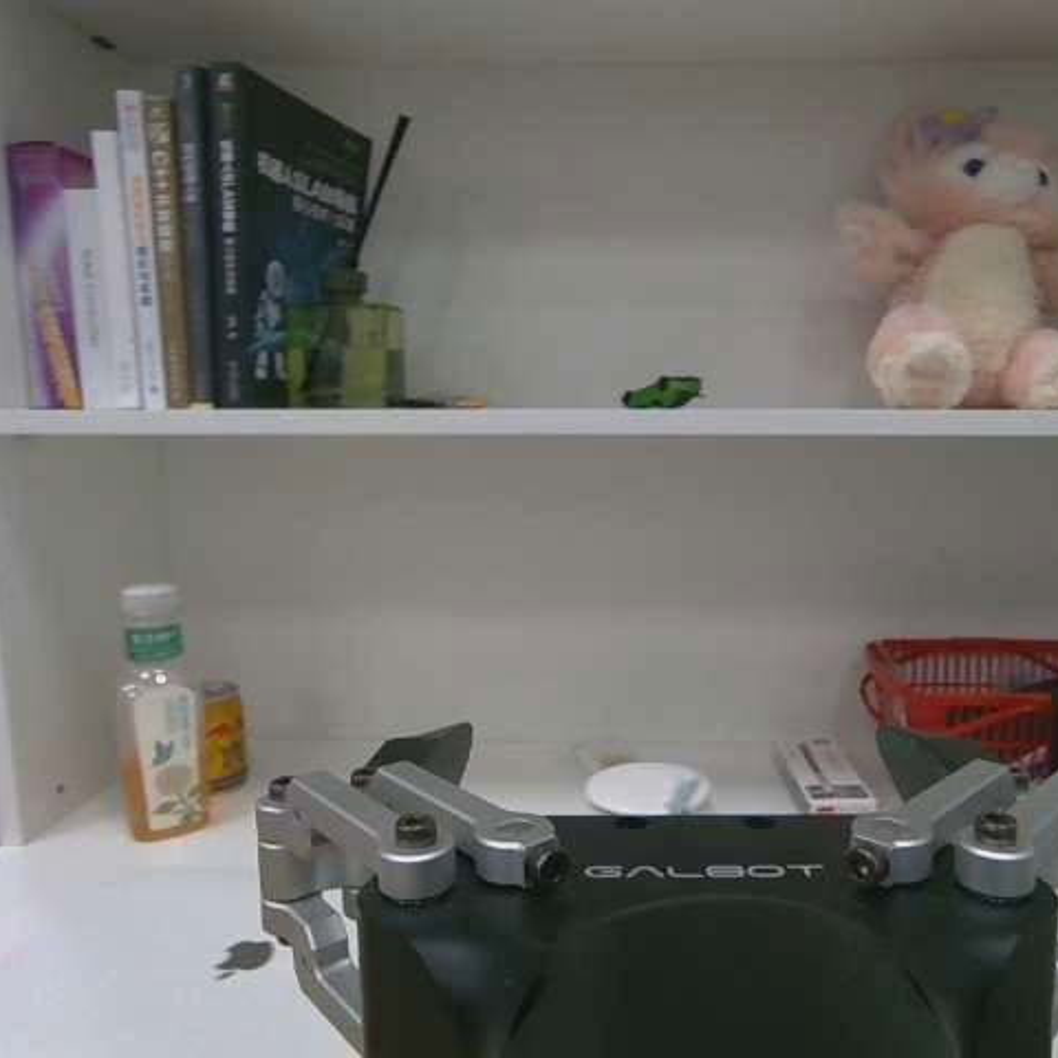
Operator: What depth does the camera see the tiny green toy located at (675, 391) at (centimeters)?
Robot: 75.1
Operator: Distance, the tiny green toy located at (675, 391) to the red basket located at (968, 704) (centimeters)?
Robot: 35.9
